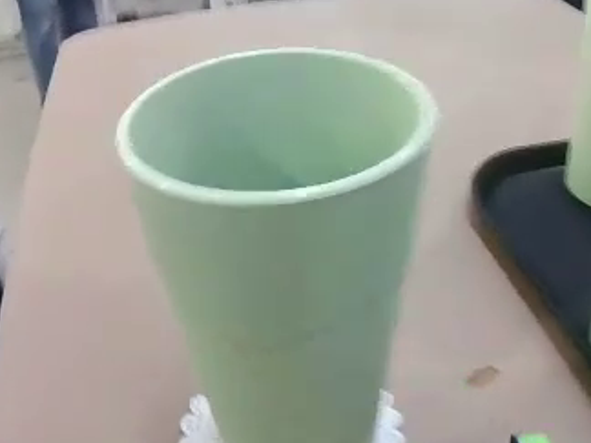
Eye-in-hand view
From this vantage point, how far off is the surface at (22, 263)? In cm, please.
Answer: 38.6 centimetres
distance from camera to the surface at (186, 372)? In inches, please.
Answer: 12.2 inches
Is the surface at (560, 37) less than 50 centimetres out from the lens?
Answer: no
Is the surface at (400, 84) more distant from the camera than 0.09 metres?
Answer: yes
